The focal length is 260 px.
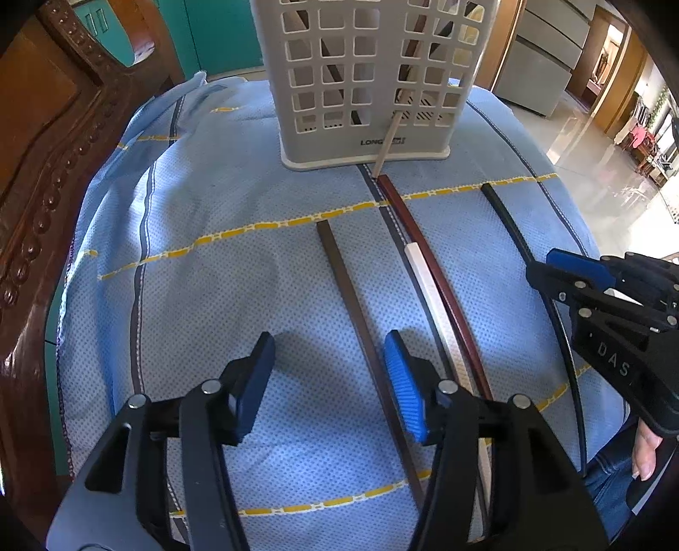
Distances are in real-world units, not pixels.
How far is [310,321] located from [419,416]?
76 millimetres

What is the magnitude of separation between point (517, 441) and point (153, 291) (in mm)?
183

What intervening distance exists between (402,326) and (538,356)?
9.6 centimetres

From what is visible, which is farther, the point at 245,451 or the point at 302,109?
the point at 302,109

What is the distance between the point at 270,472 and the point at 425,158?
9.06 inches

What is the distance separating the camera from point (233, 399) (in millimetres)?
71

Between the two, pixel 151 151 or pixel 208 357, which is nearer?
pixel 208 357

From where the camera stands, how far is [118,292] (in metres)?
0.13

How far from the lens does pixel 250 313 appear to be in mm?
131

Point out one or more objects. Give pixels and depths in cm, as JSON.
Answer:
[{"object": "blue cloth", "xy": [212, 254], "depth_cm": 14.4}, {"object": "white lattice utensil basket", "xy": [365, 85], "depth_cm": 12.3}]

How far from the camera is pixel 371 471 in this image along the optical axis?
99mm

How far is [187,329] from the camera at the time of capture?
125mm

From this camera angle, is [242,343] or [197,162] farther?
[197,162]

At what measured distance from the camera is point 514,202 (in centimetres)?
16.4

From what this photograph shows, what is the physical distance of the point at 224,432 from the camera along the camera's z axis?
60mm

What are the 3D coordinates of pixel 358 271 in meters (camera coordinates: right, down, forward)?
(0.016, -0.001, 0.142)

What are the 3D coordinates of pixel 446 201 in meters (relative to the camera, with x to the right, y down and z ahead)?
(0.082, -0.050, 0.164)

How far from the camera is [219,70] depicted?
1.05 metres
